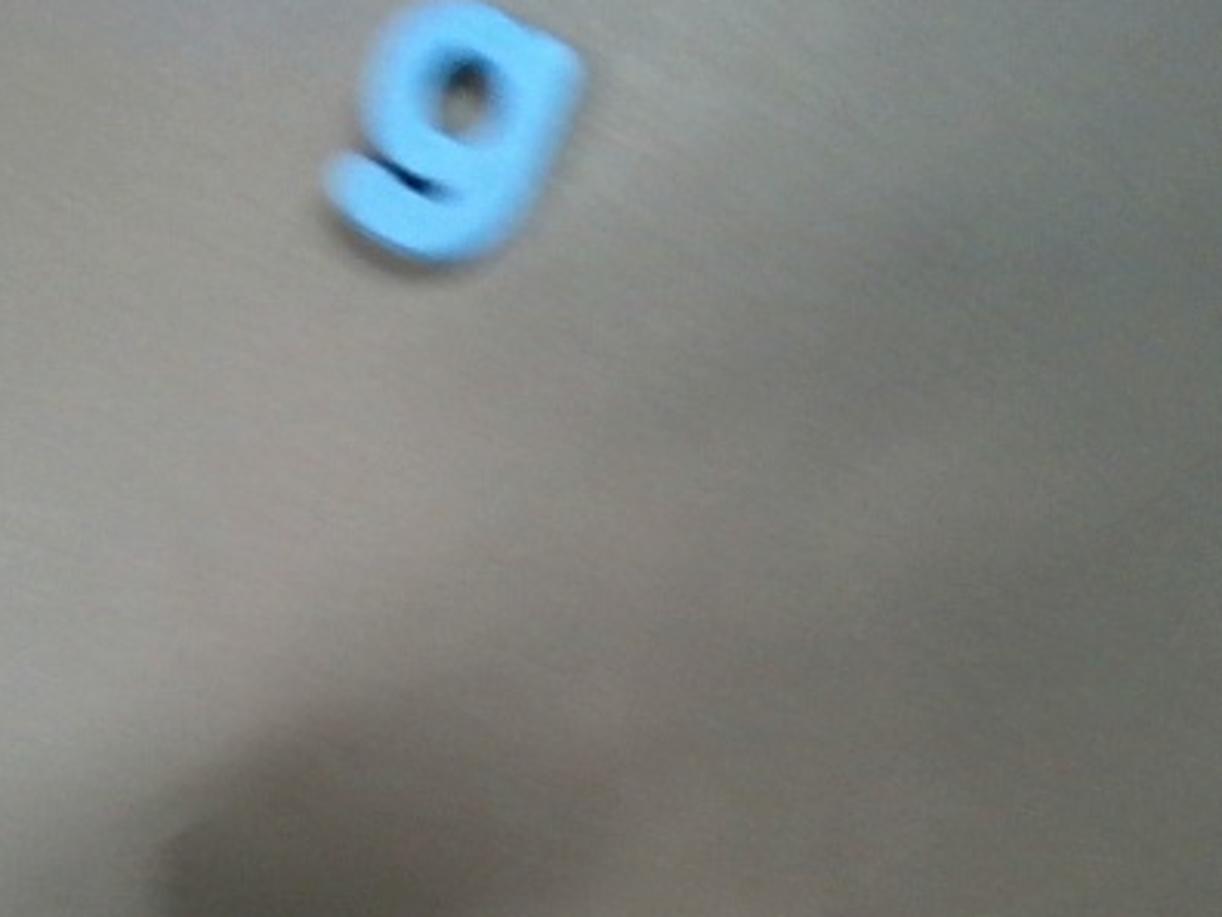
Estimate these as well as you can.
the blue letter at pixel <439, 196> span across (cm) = 2.6
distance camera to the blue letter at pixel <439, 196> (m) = 0.157
